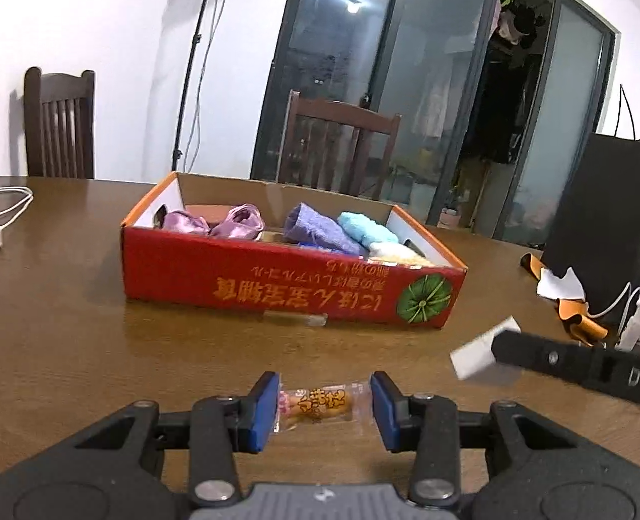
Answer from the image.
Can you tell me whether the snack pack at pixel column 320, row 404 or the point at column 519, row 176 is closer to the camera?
the snack pack at pixel column 320, row 404
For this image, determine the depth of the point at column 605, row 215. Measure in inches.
21.8 inches
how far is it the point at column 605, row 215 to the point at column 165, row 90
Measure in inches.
75.1 inches
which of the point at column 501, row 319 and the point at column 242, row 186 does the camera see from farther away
the point at column 242, row 186
